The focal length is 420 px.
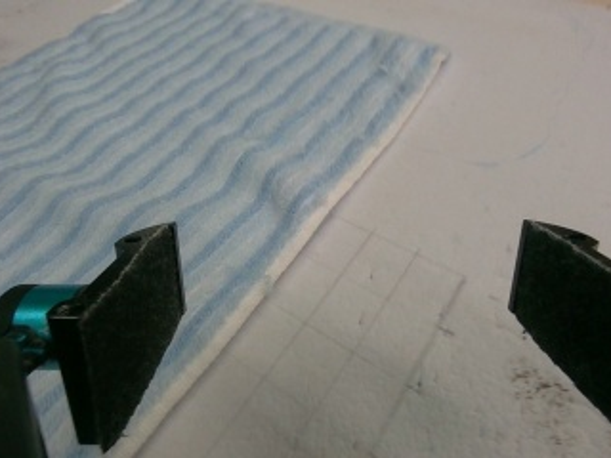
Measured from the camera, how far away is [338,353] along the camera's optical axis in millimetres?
139

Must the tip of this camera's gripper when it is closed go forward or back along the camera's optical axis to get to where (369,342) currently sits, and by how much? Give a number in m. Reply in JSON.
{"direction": "forward", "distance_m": 0.028}

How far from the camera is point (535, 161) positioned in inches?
7.58

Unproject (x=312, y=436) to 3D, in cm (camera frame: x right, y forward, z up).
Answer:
(0.2, 12.3, -6.2)

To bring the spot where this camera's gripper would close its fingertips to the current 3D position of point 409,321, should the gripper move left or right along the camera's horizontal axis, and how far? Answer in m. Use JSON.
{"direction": "right", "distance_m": 0.028}

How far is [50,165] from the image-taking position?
8.07 inches

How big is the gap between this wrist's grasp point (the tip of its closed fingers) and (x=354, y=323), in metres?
0.042

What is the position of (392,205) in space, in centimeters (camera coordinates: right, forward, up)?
(3.7, 17.9, 1.0)

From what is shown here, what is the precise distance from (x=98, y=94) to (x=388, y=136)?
0.569ft

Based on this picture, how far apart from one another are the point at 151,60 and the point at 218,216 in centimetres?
15.0

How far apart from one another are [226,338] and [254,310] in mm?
14

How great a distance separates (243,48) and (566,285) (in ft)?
0.798

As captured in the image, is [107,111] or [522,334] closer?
[522,334]

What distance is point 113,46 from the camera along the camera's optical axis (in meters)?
0.283

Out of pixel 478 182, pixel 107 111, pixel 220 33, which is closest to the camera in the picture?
pixel 478 182

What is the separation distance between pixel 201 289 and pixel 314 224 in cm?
5.3

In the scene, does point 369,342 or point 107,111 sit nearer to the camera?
point 369,342

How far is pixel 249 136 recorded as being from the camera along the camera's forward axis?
8.38 inches

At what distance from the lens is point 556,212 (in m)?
0.172

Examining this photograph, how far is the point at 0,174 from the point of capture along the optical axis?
0.203 m

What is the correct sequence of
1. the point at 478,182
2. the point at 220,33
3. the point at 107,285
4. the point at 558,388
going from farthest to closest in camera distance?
the point at 220,33 > the point at 478,182 > the point at 558,388 > the point at 107,285

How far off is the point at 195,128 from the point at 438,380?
16.7 centimetres

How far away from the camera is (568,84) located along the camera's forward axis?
229mm

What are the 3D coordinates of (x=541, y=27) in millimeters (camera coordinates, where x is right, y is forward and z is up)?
(154, 271, 132)

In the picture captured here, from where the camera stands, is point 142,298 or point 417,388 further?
point 417,388

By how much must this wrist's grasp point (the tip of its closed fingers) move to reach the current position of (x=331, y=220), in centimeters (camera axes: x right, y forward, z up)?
(0.3, 6.3, 1.2)

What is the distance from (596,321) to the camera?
7.3 centimetres
